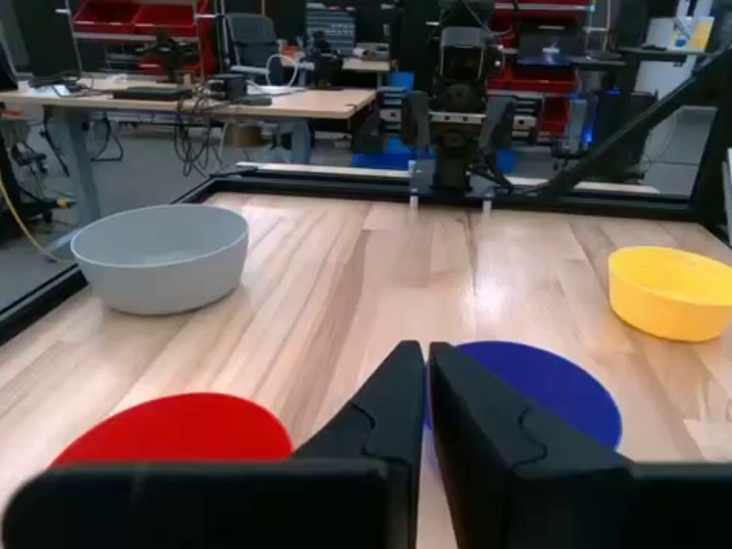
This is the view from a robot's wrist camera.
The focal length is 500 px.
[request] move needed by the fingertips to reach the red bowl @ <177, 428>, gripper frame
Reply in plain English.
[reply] Estimate: 0.127 m left, 0.121 m down and 0.142 m forward.
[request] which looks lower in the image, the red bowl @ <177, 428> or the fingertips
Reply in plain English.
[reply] The red bowl @ <177, 428> is lower in the image.
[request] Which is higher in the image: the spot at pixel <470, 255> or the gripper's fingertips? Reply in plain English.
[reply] In the image, the spot at pixel <470, 255> appears higher than the gripper's fingertips.
